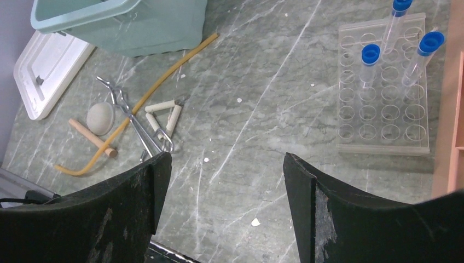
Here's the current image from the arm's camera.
Prompt: From which side should air be blown at the blue cap at (371,50) to move it toward the photo's middle, right or left?
Options: right | left
Response: right

Prompt: If the blue cap at (371,50) were slid right in the camera's view with the gripper held still, would the two get closer?
Options: yes | no
Response: no

